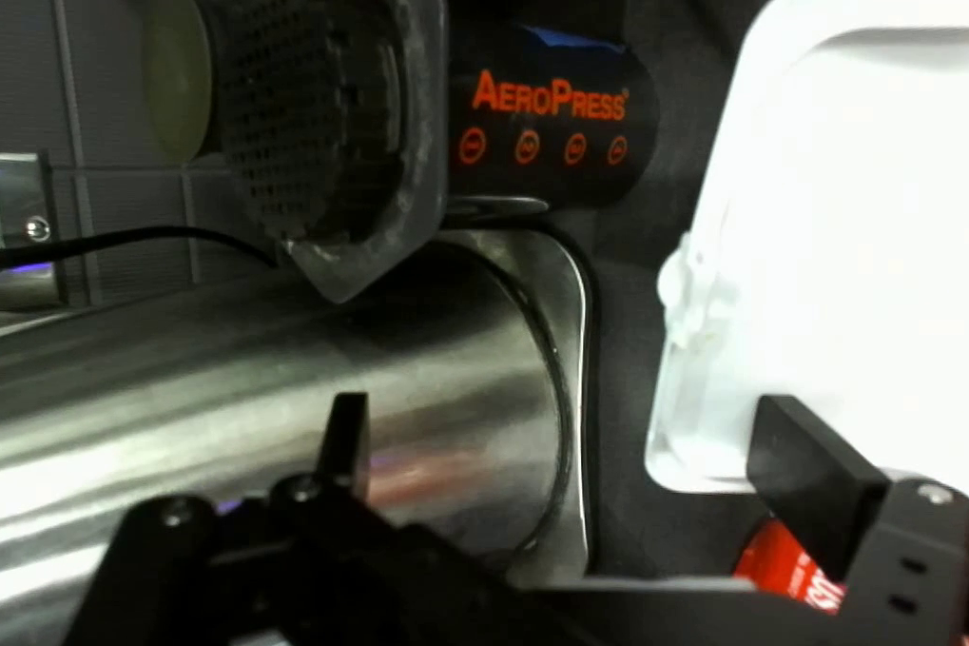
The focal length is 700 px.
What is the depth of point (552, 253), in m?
0.28
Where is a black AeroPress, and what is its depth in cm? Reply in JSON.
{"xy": [552, 113], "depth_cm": 21.4}
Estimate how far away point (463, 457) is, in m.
0.26
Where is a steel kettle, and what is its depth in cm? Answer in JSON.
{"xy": [231, 409], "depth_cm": 22.2}
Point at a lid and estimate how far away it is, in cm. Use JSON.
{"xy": [887, 237], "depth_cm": 14.5}
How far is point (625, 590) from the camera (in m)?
0.10
